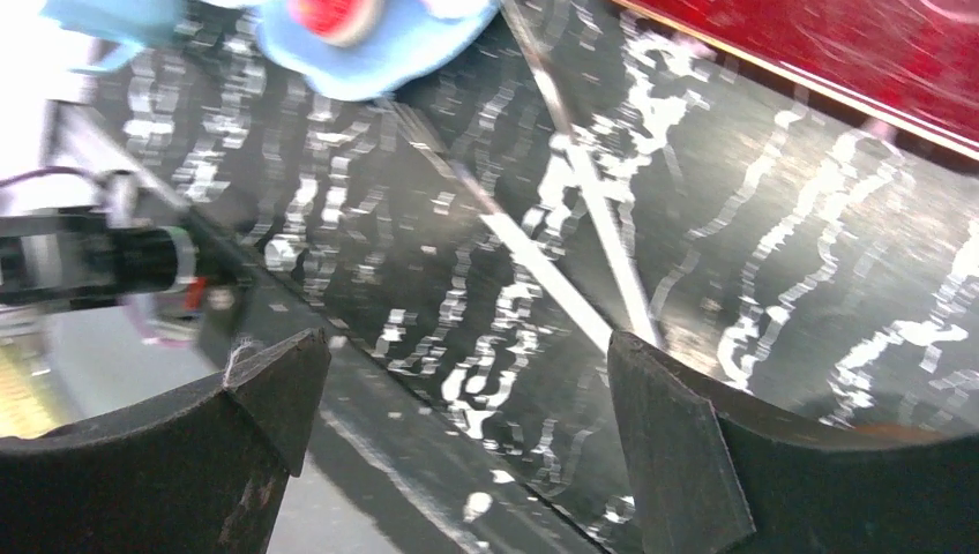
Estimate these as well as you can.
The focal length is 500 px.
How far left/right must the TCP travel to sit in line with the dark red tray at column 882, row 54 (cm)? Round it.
Maybe 19 centimeters to the right.
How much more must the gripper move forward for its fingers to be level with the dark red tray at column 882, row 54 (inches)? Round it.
5 inches forward.
